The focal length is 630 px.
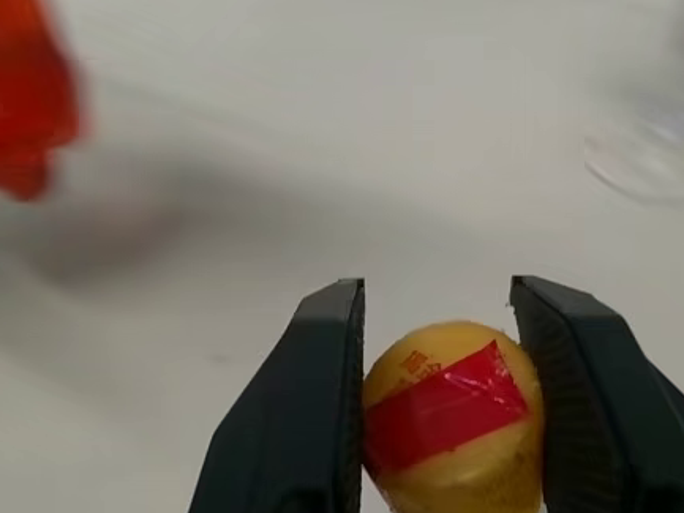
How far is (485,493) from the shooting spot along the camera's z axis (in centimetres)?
7.4

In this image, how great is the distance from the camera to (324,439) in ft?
0.206

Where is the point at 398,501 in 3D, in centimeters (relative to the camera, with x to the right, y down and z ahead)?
(0.7, 3.1, 7.9)

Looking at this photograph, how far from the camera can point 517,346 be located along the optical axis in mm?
82

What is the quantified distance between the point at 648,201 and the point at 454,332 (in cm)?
15.1

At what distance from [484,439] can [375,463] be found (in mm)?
15

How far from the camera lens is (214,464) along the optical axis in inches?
2.52

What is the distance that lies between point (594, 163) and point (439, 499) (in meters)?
0.171

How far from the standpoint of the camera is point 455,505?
0.075 m

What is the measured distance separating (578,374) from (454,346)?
0.057ft

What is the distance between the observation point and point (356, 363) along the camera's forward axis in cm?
7.8

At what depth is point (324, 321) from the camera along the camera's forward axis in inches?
3.11

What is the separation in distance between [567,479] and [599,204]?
15.4cm

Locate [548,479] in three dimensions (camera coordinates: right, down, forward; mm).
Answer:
(26, 28, 76)

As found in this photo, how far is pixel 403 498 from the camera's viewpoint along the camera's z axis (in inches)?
3.08

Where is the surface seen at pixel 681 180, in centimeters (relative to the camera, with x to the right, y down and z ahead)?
(11.6, -2.6, 20.4)

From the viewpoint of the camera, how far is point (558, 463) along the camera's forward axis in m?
0.073
